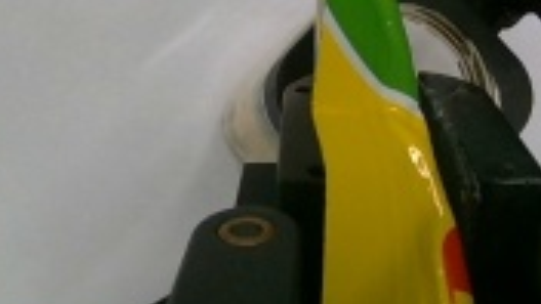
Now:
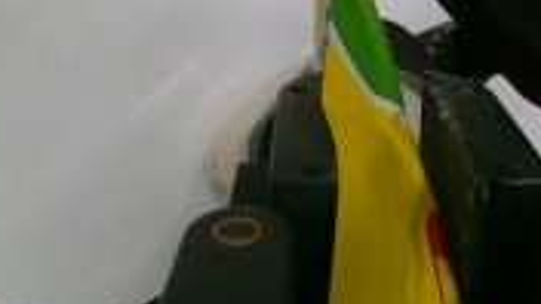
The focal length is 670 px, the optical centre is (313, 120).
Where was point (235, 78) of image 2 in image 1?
[253, 31]
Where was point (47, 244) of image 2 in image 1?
[59, 198]
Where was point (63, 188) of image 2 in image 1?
[75, 142]
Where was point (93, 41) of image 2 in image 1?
out of view
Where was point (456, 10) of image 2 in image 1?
out of view
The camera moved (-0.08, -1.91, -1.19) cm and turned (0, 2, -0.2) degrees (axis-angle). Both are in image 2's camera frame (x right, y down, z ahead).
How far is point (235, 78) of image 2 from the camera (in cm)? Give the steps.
Same point in image 1: (253, 31)
Lens distortion: small
With the camera's turn undone = (253, 31) rotated by (0, -2, 0.2) degrees = (230, 30)
Shift in y = 30 − 78 = -48 px
Pixels from centre = 30 − 120 = -90 px
Depth = (focal length × move down − pixels from centre × move ahead) / shift = (670 × (-1.91) − (-90) × (-1.19)) / (-48) = (-1279.7 − 107.1) / (-48) = -1386.8 / (-48) = 28.9 cm
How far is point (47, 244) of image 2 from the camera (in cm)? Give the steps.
Same point in image 1: (59, 198)
Lens distortion: small
With the camera's turn undone = (59, 198) rotated by (0, -2, 0.2) degrees = (32, 198)
Shift in y = 198 − 244 = -46 px
Pixels from centre = 198 − 120 = 78 px
Depth = (focal length × move down − pixels from centre × move ahead) / shift = (670 × (-1.91) − 78 × (-1.19)) / (-46) = (-1279.7 − (-92.82)) / (-46) = -1186.88 / (-46) = 25.8 cm
